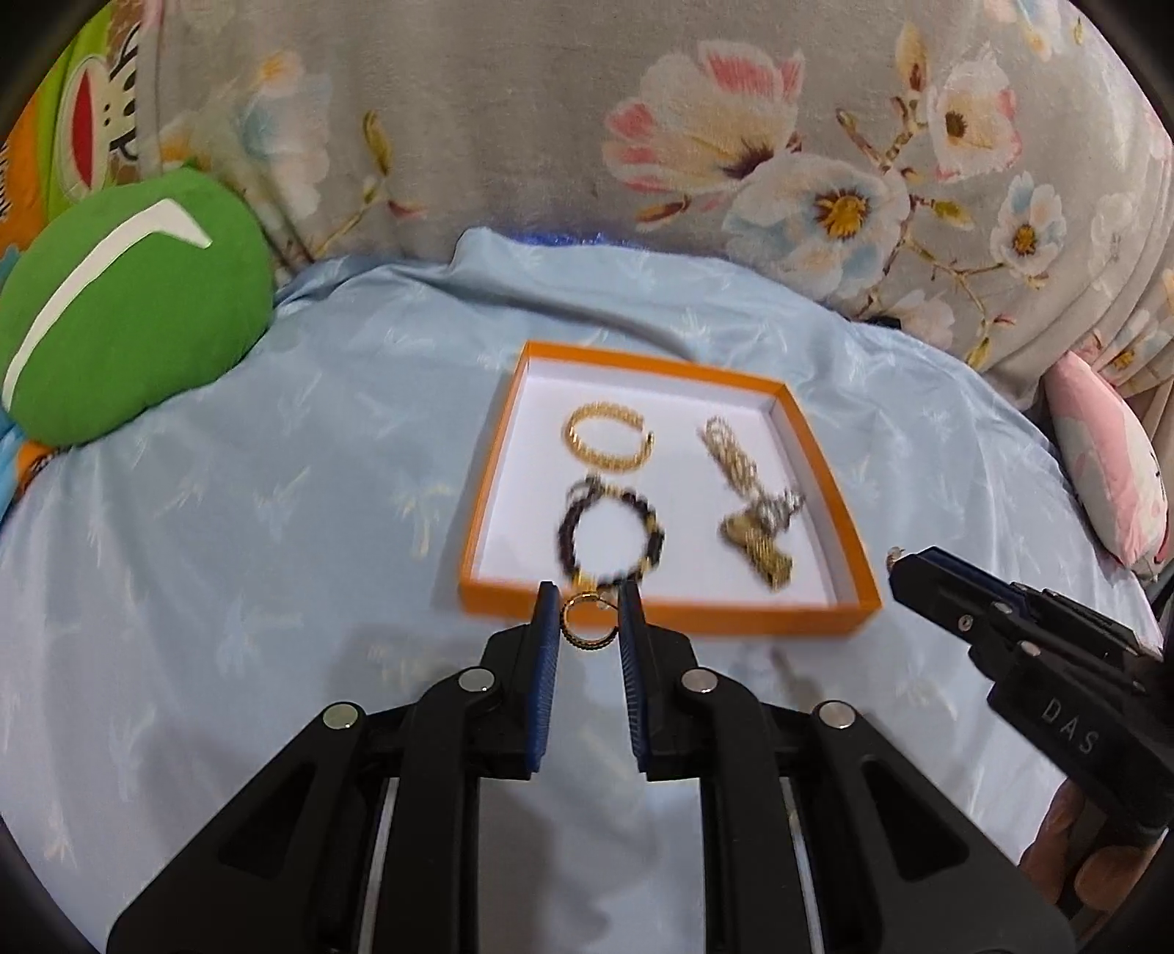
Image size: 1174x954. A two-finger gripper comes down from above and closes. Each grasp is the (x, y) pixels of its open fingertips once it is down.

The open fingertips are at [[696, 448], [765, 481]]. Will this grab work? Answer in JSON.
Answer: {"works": false, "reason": "slips"}

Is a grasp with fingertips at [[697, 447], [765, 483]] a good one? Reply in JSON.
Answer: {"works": false, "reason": "slips"}

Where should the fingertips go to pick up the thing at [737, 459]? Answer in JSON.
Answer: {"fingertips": [[692, 456], [751, 451]]}

